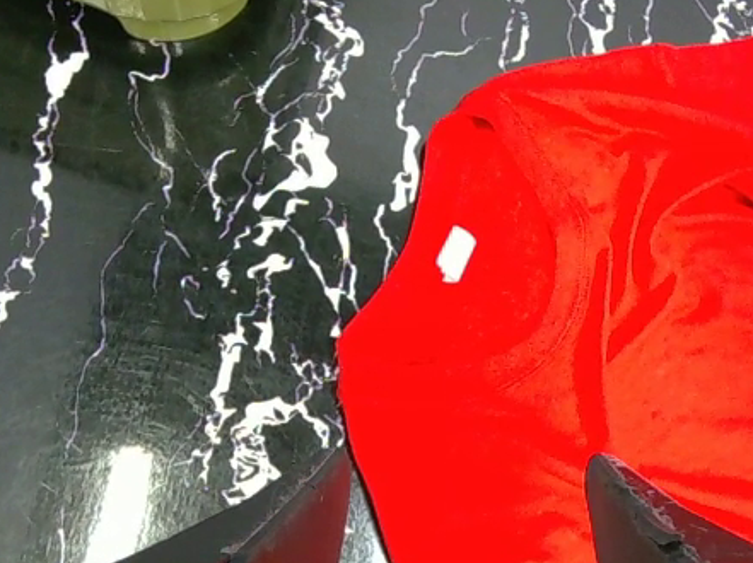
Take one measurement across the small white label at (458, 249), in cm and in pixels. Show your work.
Physical span ≈ 3.0 cm
Edge pixels: (444, 278), (467, 232)
Span in the image = √((467 − 444)² + (278 − 232)²) = 51 px
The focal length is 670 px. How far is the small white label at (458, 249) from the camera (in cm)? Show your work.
Distance from the camera = focal length × physical span ÷ span in the image = 670 × 3.0 ÷ 51 = 39.4 cm
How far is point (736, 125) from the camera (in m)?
0.427
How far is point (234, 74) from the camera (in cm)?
35.4
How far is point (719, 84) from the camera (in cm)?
44.5
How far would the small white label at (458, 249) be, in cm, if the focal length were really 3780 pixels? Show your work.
Distance from the camera = focal length × physical span ÷ span in the image = 3780 × 3.0 ÷ 51 = 222.4 cm
